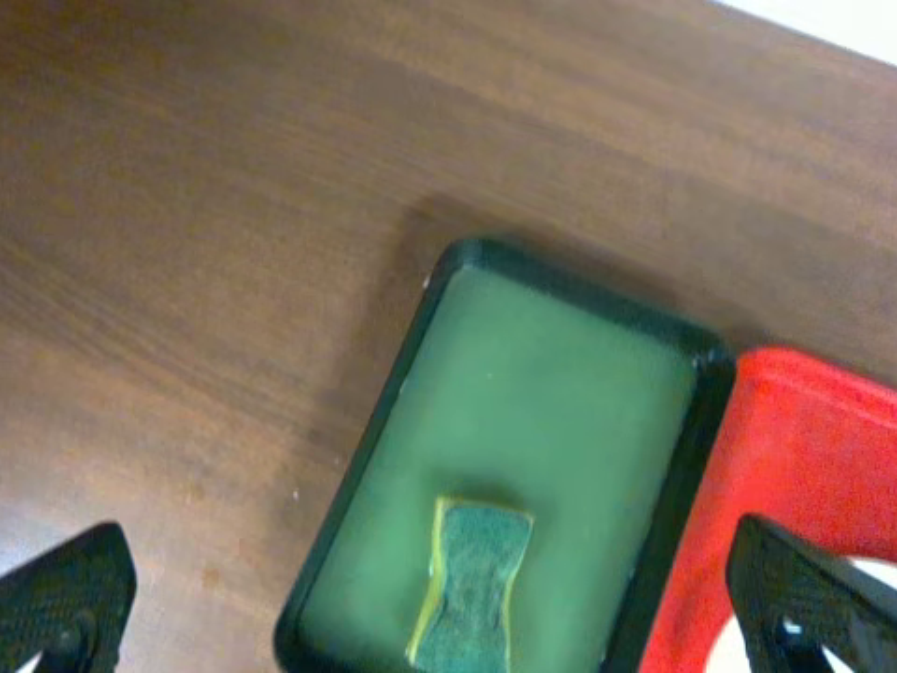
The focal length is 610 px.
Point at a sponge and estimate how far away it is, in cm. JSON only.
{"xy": [481, 531], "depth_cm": 34.3}
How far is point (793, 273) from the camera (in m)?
0.41
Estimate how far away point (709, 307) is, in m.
0.41
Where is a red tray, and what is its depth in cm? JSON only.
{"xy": [896, 483], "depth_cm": 38.2}
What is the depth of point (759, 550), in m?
0.09
